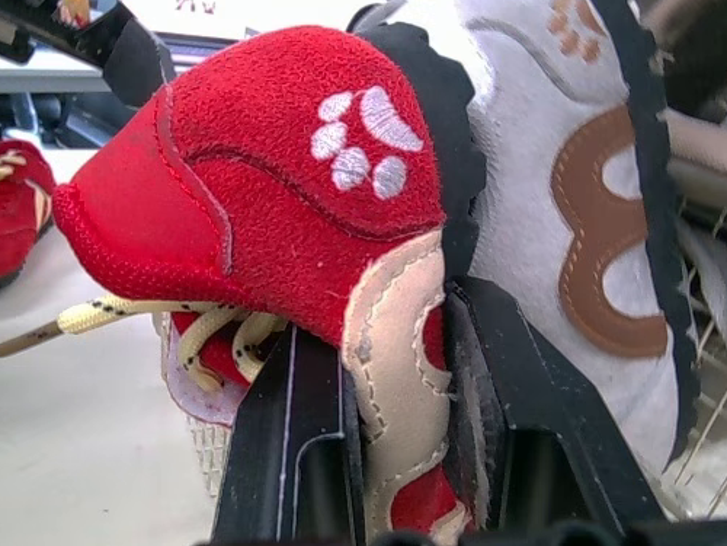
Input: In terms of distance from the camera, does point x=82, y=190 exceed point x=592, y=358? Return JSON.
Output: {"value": false}
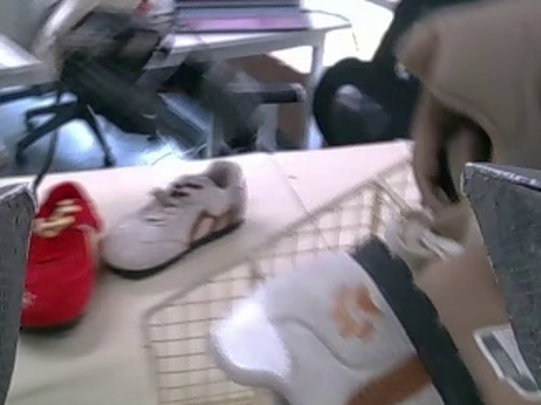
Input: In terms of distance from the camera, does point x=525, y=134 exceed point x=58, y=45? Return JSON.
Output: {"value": false}
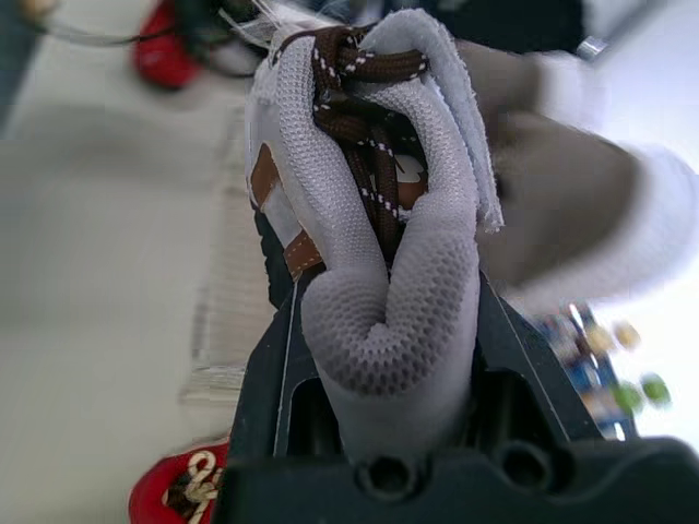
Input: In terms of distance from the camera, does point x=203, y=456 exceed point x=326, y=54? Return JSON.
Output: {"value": true}
